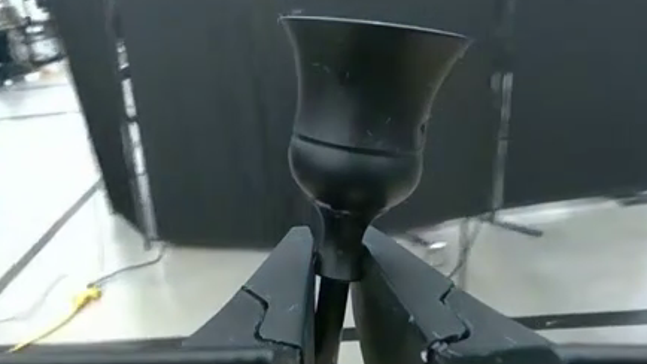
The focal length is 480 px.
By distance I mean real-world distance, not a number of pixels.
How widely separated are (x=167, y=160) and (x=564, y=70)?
1.924 m

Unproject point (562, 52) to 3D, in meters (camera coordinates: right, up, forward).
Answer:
(1.080, 0.590, 2.256)

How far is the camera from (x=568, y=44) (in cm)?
224.1

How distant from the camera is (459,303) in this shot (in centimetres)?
7.2

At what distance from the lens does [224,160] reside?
89.86 inches

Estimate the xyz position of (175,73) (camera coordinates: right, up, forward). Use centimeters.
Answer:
(-68.0, 49.4, 213.0)

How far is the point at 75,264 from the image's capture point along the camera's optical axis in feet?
7.878

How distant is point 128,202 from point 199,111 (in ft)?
2.581

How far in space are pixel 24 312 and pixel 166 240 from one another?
2.432ft

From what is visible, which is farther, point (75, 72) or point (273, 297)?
point (75, 72)

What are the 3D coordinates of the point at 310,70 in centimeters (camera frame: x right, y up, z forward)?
(-0.3, 2.0, 8.7)

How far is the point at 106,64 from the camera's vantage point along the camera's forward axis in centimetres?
222.2

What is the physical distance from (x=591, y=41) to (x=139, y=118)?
6.972ft

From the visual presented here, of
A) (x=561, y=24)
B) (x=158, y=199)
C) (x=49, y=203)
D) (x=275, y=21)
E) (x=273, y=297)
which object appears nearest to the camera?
(x=273, y=297)

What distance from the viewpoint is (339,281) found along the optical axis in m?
0.091

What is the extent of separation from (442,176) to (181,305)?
1374 millimetres

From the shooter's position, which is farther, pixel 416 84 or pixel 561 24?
pixel 561 24

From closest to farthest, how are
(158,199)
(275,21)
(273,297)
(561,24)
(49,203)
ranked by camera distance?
(273,297) < (275,21) < (561,24) < (158,199) < (49,203)

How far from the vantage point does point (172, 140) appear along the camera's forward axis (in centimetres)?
228.0

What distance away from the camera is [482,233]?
260.7 cm

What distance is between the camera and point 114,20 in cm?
207.1

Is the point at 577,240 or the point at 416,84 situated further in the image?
the point at 577,240

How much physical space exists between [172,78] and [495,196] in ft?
5.587
